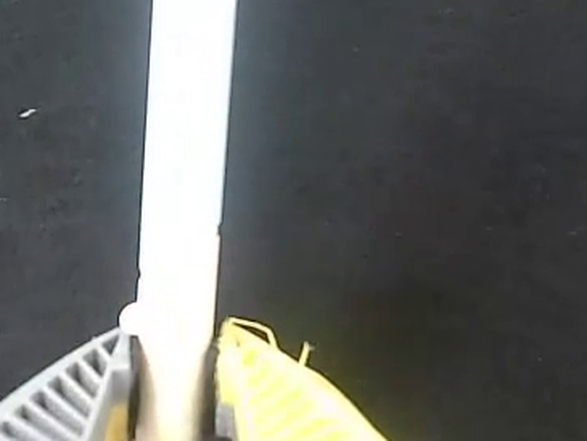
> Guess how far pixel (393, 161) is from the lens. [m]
~0.202 meters.
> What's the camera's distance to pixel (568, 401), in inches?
~7.4 inches.
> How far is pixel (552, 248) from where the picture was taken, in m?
~0.201 meters.
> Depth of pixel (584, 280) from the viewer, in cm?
~20.0 centimeters.
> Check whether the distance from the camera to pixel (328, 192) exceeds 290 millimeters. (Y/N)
N.
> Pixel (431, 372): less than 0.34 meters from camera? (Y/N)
Y.
